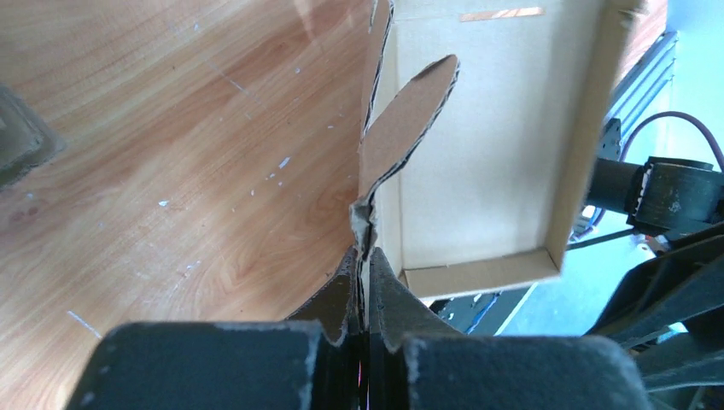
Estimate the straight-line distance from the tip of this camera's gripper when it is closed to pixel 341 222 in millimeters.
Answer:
117

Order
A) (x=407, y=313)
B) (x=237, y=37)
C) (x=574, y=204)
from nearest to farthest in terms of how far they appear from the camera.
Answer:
1. (x=407, y=313)
2. (x=237, y=37)
3. (x=574, y=204)

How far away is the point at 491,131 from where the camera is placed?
22.4 centimetres

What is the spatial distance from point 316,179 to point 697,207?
0.388 meters

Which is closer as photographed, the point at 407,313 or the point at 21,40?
the point at 407,313

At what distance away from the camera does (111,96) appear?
16.4 cm

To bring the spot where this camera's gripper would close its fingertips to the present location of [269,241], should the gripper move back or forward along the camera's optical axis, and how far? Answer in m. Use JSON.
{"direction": "forward", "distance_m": 0.084}

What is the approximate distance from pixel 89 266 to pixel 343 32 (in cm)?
18.7

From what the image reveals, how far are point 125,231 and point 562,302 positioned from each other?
0.596 m

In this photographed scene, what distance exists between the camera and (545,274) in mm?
255

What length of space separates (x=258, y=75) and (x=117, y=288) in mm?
133

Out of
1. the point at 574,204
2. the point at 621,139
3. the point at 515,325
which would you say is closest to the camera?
the point at 574,204

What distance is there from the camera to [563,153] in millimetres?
223

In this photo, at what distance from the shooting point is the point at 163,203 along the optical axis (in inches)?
7.45

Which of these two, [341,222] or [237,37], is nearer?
[237,37]

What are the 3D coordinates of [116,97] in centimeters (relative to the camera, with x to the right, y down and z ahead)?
(-11.4, -5.0, 16.5)

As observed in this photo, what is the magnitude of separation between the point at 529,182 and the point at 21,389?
0.968 ft

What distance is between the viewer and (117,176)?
0.570 feet

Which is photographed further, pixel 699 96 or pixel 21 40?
pixel 699 96

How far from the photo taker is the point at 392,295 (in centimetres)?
9.3

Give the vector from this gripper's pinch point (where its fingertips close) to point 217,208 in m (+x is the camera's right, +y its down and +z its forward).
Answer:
(-0.084, -0.017, 0.058)

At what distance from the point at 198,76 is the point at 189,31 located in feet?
0.068

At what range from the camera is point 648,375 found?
17.3 centimetres

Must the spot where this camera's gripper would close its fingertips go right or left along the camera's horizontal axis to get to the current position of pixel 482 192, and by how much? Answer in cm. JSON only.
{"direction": "right", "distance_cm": 7.7}

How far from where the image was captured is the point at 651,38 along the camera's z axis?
511 mm

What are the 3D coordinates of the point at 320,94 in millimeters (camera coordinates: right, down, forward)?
(-29, -70, 227)

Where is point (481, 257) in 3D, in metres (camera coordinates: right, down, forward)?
(0.084, 0.036, 0.274)
